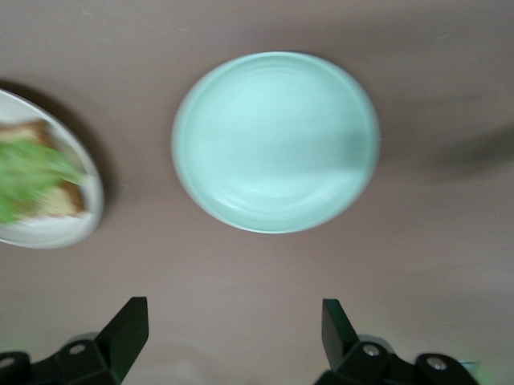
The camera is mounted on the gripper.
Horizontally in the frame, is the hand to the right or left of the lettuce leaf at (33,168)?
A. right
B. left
A

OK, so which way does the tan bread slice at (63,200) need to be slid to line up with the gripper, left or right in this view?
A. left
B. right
B

